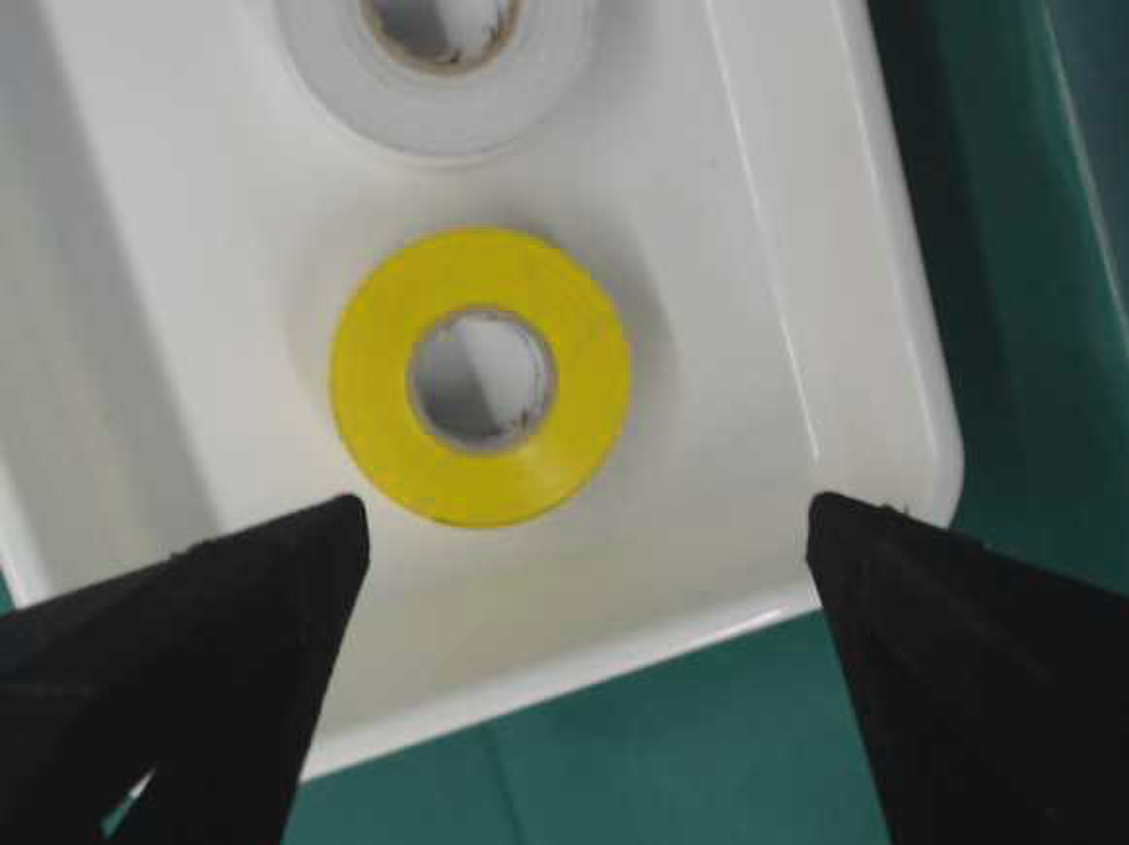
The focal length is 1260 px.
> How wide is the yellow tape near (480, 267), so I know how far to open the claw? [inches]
Around 2.8 inches.
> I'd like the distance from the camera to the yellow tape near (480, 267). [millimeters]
Around 303 millimeters.
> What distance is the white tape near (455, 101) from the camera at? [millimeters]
Around 296 millimeters.
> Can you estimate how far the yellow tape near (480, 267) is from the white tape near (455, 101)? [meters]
Around 0.039 meters.
